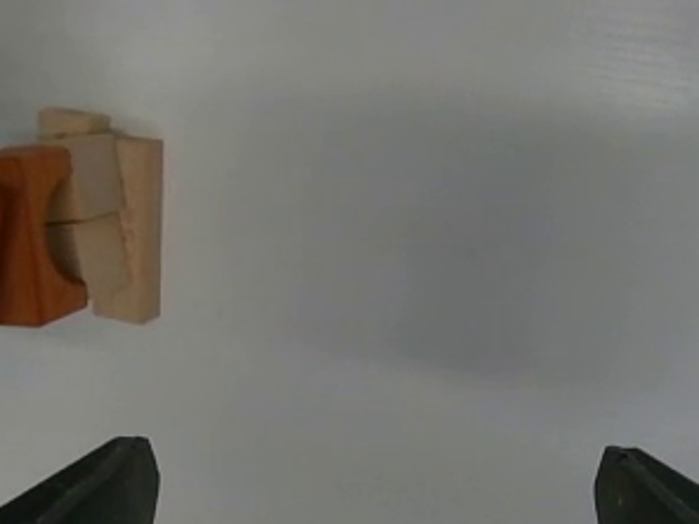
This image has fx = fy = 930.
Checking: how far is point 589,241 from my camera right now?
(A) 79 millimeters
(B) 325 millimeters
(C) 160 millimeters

(B) 325 millimeters

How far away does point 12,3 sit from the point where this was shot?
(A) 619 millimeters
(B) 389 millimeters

(B) 389 millimeters

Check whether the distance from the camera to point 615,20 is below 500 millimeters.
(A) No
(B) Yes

(B) Yes

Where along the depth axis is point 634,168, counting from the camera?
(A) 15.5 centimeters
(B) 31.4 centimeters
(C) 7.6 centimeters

(B) 31.4 centimeters

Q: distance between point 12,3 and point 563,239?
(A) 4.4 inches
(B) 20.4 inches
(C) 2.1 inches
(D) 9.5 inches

(D) 9.5 inches

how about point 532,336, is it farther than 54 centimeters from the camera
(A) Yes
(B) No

(B) No

